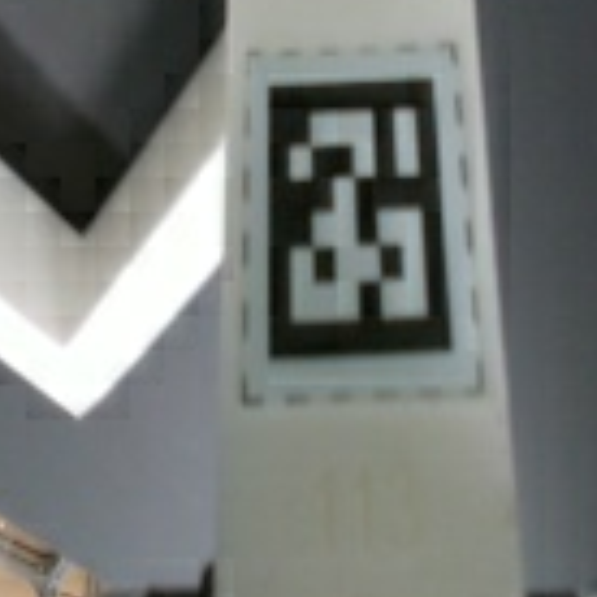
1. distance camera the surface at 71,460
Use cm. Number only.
36.2
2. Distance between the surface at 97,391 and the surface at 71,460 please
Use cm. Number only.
10.5
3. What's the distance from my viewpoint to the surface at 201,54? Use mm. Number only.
228
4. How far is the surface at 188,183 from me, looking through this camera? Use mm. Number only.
213
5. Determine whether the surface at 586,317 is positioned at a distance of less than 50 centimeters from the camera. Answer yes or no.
Yes.
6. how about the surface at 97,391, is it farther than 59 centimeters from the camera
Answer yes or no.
No.
